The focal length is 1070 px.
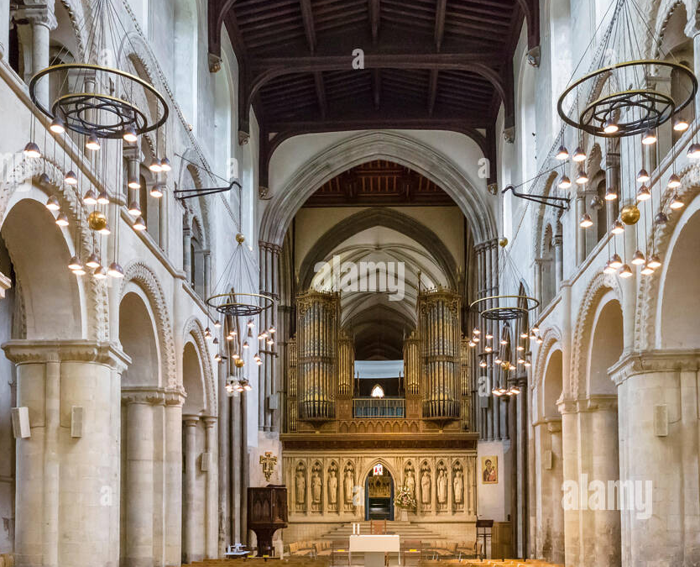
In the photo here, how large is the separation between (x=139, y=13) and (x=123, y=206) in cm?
536

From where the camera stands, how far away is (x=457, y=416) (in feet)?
128

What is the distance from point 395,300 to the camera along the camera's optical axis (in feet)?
167

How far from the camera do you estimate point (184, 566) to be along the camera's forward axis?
18940 mm

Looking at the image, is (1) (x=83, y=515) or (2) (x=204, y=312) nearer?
(1) (x=83, y=515)

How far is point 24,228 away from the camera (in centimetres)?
1462

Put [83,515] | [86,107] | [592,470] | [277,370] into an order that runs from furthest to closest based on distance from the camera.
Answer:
1. [277,370]
2. [592,470]
3. [83,515]
4. [86,107]

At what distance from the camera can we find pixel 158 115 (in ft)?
68.2

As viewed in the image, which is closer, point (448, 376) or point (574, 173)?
point (574, 173)

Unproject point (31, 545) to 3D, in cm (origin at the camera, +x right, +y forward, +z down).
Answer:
(-452, 1517, 372)

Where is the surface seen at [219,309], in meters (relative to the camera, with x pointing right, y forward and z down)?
(-2.76, 22.72, 0.55)

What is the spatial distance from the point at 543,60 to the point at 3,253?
13.0 meters

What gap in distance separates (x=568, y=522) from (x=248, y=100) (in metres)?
15.4

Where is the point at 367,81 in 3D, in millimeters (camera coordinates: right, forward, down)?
(544, 34089, -6377)

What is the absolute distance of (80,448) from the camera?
15678 millimetres

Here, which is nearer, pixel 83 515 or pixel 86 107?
pixel 86 107

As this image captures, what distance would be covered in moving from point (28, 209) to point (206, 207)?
1182 centimetres

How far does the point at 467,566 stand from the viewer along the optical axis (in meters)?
19.3

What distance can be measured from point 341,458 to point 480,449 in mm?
5147

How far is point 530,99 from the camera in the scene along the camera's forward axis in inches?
1116

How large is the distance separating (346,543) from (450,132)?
14.2 meters

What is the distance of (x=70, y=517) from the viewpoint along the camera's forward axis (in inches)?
612

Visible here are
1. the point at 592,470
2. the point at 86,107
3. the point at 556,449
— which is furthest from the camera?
the point at 556,449
